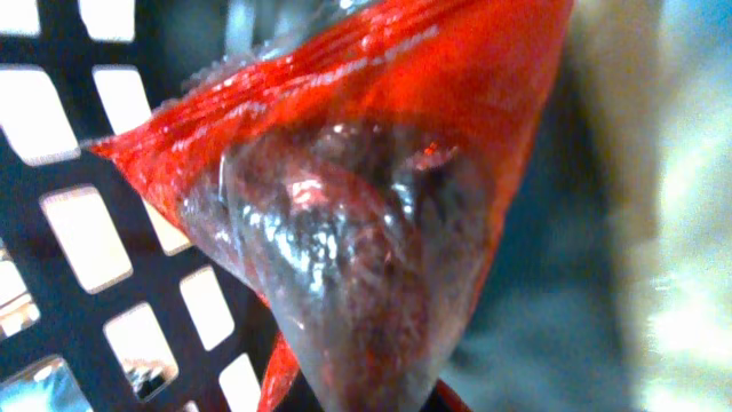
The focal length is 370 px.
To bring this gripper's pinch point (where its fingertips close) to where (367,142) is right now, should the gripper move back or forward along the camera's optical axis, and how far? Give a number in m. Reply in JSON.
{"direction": "back", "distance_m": 0.028}

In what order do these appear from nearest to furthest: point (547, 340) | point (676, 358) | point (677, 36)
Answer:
1. point (677, 36)
2. point (676, 358)
3. point (547, 340)

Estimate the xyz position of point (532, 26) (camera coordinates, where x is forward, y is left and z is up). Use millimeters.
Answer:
(64, -29, 31)

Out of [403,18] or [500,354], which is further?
[500,354]

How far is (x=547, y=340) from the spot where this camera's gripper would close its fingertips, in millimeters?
51

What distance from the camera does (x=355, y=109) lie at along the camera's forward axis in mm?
69

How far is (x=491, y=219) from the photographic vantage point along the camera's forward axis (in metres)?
0.073

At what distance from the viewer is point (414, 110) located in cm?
6.8

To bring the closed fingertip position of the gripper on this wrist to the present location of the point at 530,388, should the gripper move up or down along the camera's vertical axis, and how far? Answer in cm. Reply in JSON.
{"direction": "down", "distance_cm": 2.1}

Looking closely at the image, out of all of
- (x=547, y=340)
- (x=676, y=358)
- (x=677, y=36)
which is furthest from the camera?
(x=547, y=340)

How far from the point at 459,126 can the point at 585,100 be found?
0.079ft

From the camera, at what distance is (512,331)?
0.108 metres

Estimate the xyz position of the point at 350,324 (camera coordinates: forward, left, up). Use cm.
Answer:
(6.1, 0.3, -1.9)

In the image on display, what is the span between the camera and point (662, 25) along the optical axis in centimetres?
5.6

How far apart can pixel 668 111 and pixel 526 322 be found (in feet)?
0.213

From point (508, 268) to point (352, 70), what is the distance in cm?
6.6

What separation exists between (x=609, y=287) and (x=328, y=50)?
0.081m

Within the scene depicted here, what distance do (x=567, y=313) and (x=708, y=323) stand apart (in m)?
0.028

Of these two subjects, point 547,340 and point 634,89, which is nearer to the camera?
point 634,89

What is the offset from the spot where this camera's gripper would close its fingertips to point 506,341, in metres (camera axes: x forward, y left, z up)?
(0.015, -0.042, -0.007)

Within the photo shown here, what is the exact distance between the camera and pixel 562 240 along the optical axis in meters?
0.087

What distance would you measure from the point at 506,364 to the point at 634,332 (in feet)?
0.134

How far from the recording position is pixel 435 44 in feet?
0.223

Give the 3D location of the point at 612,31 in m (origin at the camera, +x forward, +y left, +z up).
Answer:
(0.062, -0.041, 0.030)

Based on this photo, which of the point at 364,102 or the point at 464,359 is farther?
the point at 464,359

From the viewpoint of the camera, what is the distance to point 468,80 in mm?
68

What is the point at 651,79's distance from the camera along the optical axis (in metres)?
0.061
